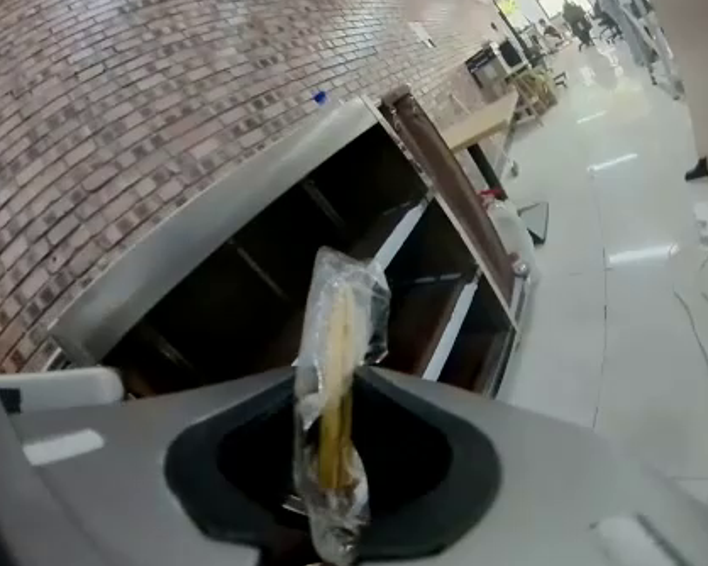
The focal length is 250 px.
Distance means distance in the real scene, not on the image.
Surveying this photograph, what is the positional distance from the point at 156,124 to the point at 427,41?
2.49 metres

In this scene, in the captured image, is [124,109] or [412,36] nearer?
[124,109]

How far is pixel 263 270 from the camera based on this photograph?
800 mm

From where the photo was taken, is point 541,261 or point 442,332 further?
point 541,261

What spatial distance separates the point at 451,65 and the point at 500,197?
1.79m

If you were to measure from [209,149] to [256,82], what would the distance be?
0.41m

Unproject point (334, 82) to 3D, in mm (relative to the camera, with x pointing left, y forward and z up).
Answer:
(96, 1087, 1046)

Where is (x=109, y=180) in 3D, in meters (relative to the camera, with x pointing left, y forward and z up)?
(0.779, 0.570, 0.295)

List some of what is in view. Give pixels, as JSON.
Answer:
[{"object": "slipper", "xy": [337, 371]}]

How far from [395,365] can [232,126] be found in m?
1.01

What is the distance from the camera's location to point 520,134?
249.2 cm

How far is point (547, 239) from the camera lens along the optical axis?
128.8 cm

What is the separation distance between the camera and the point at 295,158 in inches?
16.16

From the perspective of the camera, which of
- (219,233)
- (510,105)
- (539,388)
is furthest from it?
(510,105)

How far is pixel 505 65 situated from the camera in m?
2.05

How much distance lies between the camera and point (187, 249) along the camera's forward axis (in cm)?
31.1

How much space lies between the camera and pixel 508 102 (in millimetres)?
1030

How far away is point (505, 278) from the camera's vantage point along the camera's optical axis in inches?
37.11
